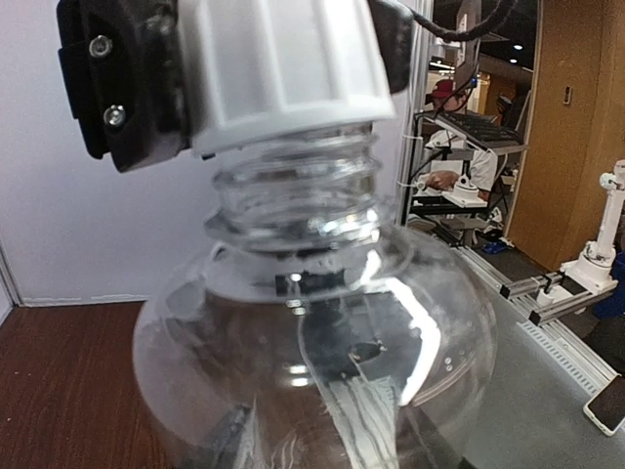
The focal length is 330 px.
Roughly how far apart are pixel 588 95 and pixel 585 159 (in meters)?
0.49

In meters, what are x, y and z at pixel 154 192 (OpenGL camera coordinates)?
(-0.342, 0.106, -0.611)

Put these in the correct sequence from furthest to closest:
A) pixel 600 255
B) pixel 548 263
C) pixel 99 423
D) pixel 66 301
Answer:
pixel 548 263 > pixel 600 255 > pixel 66 301 > pixel 99 423

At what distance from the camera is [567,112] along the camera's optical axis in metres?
1.89

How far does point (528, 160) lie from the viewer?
2.41m

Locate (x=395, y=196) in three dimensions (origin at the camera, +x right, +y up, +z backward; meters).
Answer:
(0.179, 0.114, -0.765)

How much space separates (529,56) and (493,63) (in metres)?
0.48

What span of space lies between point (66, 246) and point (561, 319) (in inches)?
46.11

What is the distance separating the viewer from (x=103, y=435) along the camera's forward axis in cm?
34.9

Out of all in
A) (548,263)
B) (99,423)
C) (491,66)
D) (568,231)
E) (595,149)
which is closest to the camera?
(99,423)

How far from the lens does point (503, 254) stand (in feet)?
8.20

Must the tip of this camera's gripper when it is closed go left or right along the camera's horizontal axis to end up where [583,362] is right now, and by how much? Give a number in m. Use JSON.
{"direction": "right", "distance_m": 0.540}

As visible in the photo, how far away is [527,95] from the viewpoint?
2.32 metres

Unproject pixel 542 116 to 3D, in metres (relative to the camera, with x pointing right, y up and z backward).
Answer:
(1.837, 1.059, -2.162)

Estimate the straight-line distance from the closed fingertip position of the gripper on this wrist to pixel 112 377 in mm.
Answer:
532

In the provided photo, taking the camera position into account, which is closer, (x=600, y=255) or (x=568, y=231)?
(x=600, y=255)

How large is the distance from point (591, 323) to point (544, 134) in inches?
60.47

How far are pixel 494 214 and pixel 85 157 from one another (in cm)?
342.8

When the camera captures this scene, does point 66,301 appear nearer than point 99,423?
No

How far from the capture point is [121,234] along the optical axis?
625 mm

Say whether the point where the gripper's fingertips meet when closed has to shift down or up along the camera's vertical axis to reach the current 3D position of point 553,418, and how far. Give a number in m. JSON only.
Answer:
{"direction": "down", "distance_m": 0.234}

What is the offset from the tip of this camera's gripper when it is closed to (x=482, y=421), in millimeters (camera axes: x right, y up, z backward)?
(248, -219, -320)

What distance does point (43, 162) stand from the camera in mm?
508

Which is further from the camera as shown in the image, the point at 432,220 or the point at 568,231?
the point at 568,231

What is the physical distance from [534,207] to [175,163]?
278.8cm

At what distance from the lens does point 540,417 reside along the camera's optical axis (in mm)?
404

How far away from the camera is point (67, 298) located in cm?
63.2
